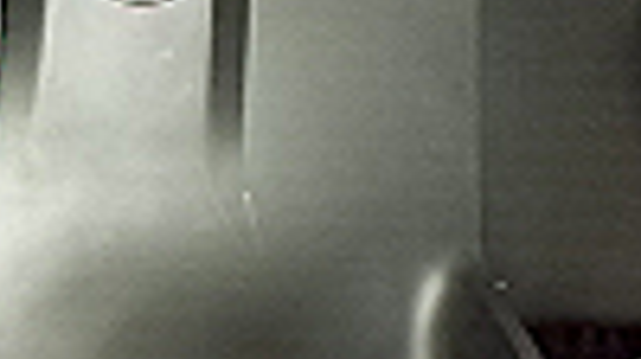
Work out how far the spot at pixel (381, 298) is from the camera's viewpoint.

0.266m.

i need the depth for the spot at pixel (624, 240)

0.353m.

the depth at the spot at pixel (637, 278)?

0.351m.

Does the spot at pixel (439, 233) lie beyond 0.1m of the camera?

Yes.

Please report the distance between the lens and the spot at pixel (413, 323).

0.268m.

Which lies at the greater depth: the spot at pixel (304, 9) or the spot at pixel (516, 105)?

The spot at pixel (516, 105).

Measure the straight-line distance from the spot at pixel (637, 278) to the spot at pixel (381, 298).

0.188m.

